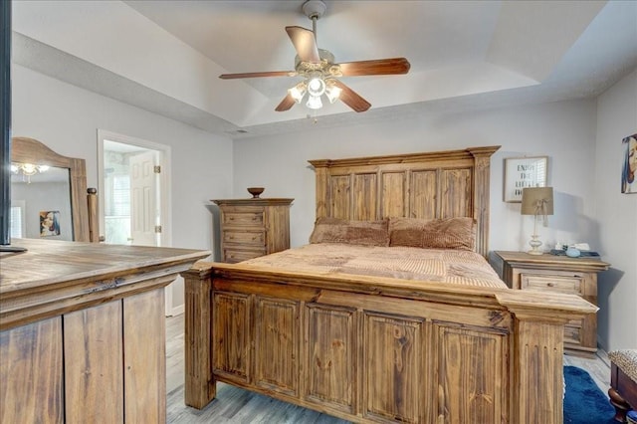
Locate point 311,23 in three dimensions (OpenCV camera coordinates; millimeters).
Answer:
(-59, -1495, 2359)

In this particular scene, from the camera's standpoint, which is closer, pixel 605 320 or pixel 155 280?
pixel 155 280

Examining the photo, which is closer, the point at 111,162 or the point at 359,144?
the point at 359,144

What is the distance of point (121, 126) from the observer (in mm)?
3053

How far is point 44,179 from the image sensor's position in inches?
95.0

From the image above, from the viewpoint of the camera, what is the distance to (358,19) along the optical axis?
2297mm

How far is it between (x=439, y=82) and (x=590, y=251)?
219 centimetres

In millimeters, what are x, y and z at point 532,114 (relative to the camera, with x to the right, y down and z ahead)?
(2290, -1036, 3178)

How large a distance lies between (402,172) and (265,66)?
6.38 ft

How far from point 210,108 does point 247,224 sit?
1443 millimetres

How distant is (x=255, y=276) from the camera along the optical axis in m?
1.81

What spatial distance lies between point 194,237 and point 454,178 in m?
3.35

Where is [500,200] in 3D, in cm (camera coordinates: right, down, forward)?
(202, -13, 330)

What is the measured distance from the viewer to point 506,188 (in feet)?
10.7

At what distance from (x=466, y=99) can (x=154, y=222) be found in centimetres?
379

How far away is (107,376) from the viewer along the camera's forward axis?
598 mm

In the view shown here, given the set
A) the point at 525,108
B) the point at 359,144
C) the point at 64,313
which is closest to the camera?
the point at 64,313

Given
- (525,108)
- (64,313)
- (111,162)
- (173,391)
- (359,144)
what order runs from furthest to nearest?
(111,162), (359,144), (525,108), (173,391), (64,313)

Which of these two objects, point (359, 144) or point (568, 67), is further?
point (359, 144)

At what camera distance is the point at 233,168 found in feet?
15.5

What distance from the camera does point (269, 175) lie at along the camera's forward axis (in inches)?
177

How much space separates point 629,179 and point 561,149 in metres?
0.81

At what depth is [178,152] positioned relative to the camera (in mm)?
3725
